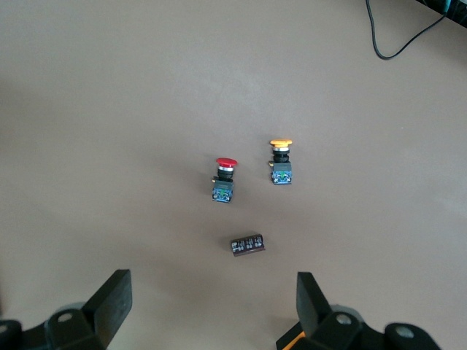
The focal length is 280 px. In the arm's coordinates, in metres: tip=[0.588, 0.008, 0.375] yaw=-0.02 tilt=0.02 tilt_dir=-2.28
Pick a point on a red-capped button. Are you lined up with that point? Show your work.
Red-capped button: at (224, 162)
Where the gripper would land: (230, 183)
Offset right in the image ≈ -0.011 m
Offset up in the image ≈ 0.038 m
Image right, in the arm's axes = (cos(yaw), sin(yaw)) = (cos(-0.02), sin(-0.02)) = (1.000, -0.020)
Image up, in the arm's axes = (-sin(yaw), cos(yaw)) = (0.020, 1.000)
Move = offset right × image right + offset up × image up = -0.011 × (1.000, -0.020) + 0.038 × (0.020, 1.000) = (-0.010, 0.038) m
Target = tip + move = (0.588, 0.008) + (-0.010, 0.038) = (0.578, 0.046) m
Length of the move = √((-0.010)² + 0.038²) = 0.039 m
Lined up (within 0.02 m)? 0.039 ≥ 0.02, so no
